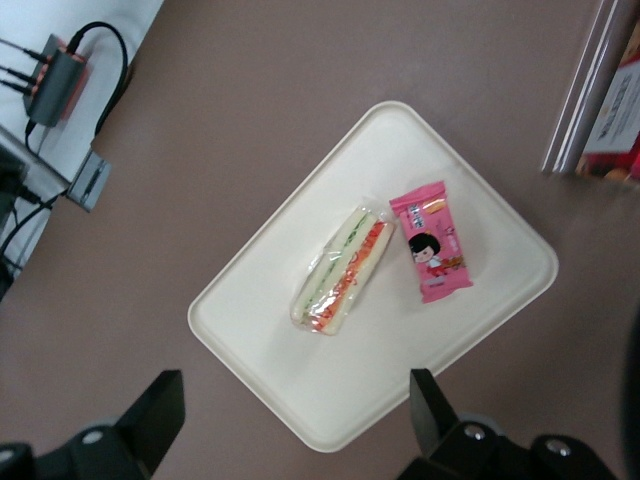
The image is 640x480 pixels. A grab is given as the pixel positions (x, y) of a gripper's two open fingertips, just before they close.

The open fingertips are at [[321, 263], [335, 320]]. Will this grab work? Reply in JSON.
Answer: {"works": false, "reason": "too_narrow"}

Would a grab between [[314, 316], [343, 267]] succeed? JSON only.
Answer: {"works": false, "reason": "too_narrow"}

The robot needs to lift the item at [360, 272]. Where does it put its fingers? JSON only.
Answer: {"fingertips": [[306, 262], [366, 297]]}

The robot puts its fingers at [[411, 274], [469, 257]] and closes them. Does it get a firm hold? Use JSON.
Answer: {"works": true}

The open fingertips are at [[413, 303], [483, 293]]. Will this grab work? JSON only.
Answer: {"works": false, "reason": "slips"}

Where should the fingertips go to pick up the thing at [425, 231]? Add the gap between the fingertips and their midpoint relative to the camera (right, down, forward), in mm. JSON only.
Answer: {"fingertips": [[401, 250], [465, 231]], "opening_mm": 70, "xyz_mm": [117, 1, 418]}

